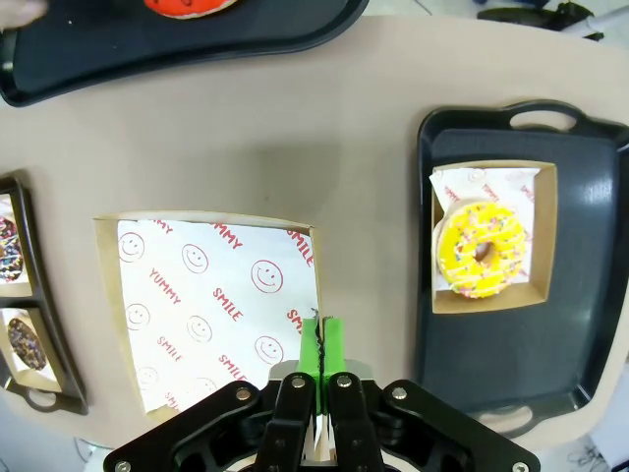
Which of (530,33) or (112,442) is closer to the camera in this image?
(530,33)

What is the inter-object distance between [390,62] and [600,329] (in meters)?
0.426

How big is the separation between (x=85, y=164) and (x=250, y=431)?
397 millimetres

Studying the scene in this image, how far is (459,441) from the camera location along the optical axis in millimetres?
75

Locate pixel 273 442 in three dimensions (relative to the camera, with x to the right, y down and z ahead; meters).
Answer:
(-0.011, 0.049, 0.078)

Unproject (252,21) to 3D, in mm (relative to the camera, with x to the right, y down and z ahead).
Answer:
(-66, -219, 299)

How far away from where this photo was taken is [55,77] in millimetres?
325

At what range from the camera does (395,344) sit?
38.7 cm

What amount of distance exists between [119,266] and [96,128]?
0.912ft

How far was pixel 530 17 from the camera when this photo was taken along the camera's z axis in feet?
0.896

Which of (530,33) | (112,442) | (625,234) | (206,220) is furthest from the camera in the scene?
(112,442)

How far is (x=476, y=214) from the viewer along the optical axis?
0.303m

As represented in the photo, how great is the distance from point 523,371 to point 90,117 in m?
0.617

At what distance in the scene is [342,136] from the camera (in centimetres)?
32.8

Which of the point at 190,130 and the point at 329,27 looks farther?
the point at 190,130

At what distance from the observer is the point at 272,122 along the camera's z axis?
1.080 ft

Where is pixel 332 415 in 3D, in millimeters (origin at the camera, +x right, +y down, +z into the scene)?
(4, 47, 90)

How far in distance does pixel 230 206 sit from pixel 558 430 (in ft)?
1.889

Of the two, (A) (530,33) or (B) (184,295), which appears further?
(A) (530,33)

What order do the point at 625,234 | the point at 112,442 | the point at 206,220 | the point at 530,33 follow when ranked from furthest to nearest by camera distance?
the point at 112,442
the point at 625,234
the point at 530,33
the point at 206,220

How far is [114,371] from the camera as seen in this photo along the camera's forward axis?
437mm

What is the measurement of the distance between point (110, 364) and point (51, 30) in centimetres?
47.0

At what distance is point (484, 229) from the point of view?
11.97 inches
